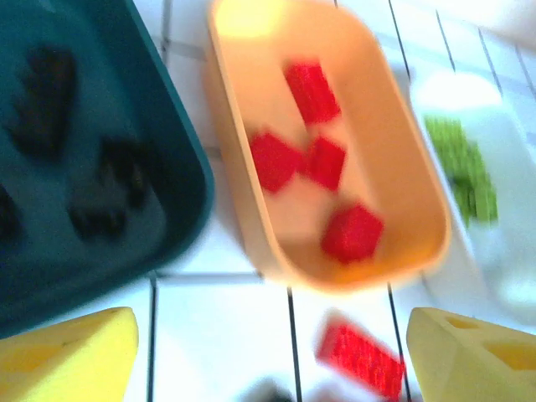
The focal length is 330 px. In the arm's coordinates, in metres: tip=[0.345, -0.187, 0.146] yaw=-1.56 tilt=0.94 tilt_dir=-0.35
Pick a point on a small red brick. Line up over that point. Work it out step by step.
Small red brick: at (353, 234)
Going straight down, the gripper lands at: (176, 332)
Gap right in the image ≈ 0.120 m
Gap up in the image ≈ 0.071 m
Image right, in the arm's axes = (cos(yaw), sin(yaw)) = (cos(-1.56), sin(-1.56)) = (0.011, -1.000)
Image up, in the arm's axes = (-sin(yaw), cos(yaw)) = (1.000, 0.011)
Move = gap right · image right + gap up · image up = 0.120 · (0.011, -1.000) + 0.071 · (1.000, 0.011) = (0.072, -0.119) m
Goal = tip + move = (0.345, -0.187) + (0.072, -0.119) = (0.417, -0.306) m
Length of the move = √(0.072² + (-0.119)²) = 0.139 m
Lined up already (within 0.02 m)? 0.139 ≥ 0.02, so no
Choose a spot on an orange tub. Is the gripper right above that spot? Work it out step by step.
Orange tub: at (257, 35)
Going straight down, the gripper lands at: (176, 332)
Gap right in the image ≈ 0.041 m
Gap up in the image ≈ 0.250 m
Image right, in the arm's axes = (cos(yaw), sin(yaw)) = (cos(-1.56), sin(-1.56)) = (0.011, -1.000)
Image up, in the arm's axes = (-sin(yaw), cos(yaw)) = (1.000, 0.011)
Move = gap right · image right + gap up · image up = 0.041 · (0.011, -1.000) + 0.250 · (1.000, 0.011) = (0.250, -0.038) m
Goal = tip + move = (0.345, -0.187) + (0.250, -0.038) = (0.595, -0.225) m
Length of the move = √(0.250² + (-0.038)²) = 0.253 m
Lined up (within 0.02 m)? 0.253 ≥ 0.02, so no
